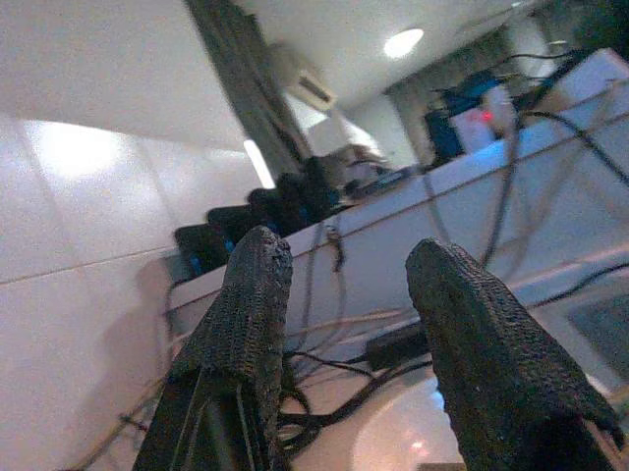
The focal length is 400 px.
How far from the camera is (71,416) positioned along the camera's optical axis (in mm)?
560

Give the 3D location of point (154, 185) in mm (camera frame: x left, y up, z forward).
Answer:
(372, 119, 906)

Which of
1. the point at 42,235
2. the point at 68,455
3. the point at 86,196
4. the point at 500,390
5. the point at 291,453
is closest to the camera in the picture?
the point at 500,390

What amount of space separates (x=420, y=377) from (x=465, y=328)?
1.568ft

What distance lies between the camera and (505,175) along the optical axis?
53.3 centimetres

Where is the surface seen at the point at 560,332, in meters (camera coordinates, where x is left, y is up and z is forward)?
(-0.284, -0.110, 0.465)

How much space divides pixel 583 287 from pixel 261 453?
598mm

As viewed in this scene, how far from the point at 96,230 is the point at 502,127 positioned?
0.694 meters

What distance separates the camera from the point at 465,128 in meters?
0.610

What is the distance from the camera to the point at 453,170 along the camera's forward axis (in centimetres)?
56.1

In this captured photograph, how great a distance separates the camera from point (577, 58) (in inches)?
19.33

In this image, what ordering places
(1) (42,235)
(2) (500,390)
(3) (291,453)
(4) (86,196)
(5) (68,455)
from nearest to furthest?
(2) (500,390), (3) (291,453), (5) (68,455), (1) (42,235), (4) (86,196)

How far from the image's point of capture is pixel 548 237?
1.778 ft

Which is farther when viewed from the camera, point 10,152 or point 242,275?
point 10,152

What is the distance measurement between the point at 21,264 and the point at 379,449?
1.880ft

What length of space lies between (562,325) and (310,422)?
327 millimetres

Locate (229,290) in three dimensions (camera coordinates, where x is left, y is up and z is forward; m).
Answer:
(0.017, -0.010, 0.076)

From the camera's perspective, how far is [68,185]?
710 millimetres

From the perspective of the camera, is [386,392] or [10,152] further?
[10,152]

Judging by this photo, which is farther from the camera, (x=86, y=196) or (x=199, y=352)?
(x=86, y=196)

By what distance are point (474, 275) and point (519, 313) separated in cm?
1.2

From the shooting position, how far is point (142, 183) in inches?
34.45

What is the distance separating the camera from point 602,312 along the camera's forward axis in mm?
463
